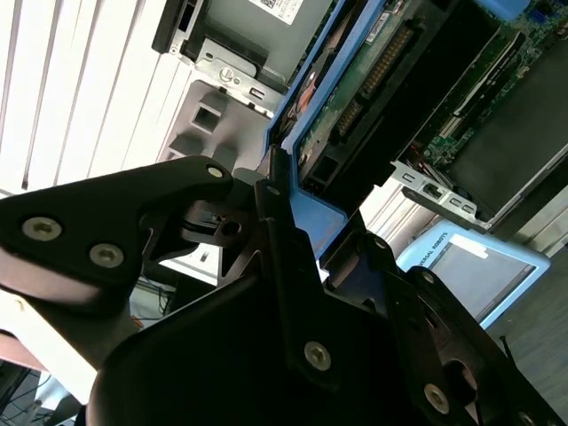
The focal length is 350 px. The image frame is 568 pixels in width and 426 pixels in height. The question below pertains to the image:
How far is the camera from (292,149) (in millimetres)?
156

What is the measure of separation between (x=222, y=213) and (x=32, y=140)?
1.605ft

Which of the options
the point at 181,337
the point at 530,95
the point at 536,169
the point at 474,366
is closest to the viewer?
the point at 181,337

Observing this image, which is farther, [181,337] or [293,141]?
[293,141]

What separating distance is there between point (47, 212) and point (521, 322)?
7.625ft

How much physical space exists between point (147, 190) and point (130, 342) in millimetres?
41

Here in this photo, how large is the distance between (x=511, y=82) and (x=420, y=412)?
46.7 cm

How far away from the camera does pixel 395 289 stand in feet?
0.322

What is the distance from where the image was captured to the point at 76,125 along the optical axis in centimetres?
45.8

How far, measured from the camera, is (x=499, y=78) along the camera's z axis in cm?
40.8

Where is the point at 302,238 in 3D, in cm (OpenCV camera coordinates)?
(0.5, 0.7, 9.6)

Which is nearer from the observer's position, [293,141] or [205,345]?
[205,345]

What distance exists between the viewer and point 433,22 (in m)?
0.109

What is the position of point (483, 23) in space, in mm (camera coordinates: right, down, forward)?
(62, -58, 107)

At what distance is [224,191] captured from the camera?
0.358 ft

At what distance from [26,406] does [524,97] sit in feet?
8.784

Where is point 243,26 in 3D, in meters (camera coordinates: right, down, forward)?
(-0.029, -0.138, 0.260)

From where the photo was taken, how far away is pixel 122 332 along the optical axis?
2.66 inches

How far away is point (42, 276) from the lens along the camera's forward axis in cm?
6.2

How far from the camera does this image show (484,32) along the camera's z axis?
4.25 inches

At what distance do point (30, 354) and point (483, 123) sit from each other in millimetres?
498

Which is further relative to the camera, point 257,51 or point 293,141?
point 257,51

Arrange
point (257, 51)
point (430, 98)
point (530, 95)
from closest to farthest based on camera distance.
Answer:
point (430, 98), point (257, 51), point (530, 95)
